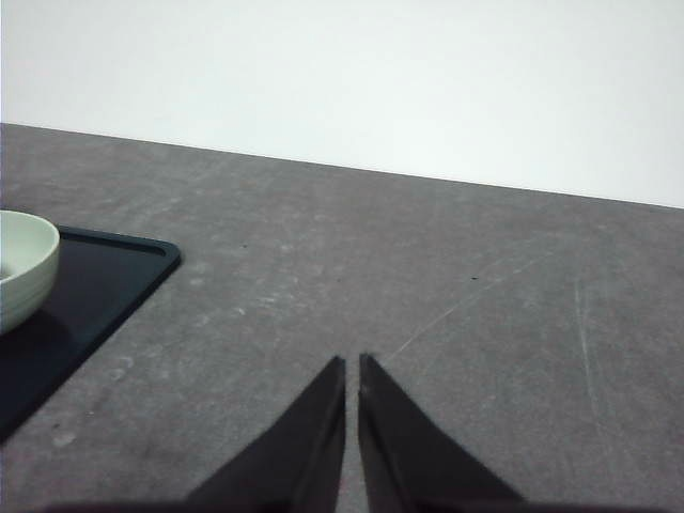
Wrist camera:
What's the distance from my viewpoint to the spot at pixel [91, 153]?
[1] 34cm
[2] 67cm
2
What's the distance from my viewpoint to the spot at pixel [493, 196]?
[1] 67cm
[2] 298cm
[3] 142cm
1
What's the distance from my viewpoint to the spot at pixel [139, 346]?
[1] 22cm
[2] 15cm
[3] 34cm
3
